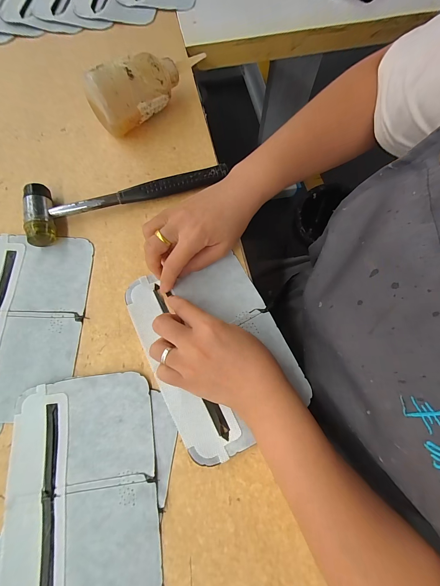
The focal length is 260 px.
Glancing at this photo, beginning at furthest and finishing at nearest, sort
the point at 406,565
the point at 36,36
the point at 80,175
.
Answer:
the point at 36,36 > the point at 80,175 > the point at 406,565

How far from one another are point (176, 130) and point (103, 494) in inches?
16.31

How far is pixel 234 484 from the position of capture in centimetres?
23.5

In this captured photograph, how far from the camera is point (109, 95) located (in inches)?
11.59

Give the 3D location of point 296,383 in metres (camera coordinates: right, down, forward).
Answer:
(0.076, 0.090, 0.261)

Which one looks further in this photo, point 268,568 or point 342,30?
point 342,30

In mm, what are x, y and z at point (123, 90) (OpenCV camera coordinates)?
(-109, -230, 299)

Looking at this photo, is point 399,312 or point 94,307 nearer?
point 399,312

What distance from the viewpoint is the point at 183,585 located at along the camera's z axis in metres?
0.213

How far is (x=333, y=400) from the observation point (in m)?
0.223

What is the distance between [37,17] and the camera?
401 millimetres

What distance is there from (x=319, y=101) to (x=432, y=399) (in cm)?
30.2

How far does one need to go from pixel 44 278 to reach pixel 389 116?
0.388m

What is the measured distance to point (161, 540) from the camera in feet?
0.728

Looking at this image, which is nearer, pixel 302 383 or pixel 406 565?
pixel 406 565

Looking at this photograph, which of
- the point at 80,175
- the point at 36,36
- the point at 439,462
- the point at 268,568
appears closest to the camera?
the point at 439,462

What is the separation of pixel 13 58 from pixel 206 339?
50.2 centimetres

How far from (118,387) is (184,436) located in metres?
0.079

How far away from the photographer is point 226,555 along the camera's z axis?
21.9 cm

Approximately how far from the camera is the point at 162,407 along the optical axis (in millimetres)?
253

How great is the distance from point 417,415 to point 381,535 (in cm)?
9.4

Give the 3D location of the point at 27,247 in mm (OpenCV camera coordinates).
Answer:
(-220, -52, 300)

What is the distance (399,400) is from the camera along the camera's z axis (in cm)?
15.1
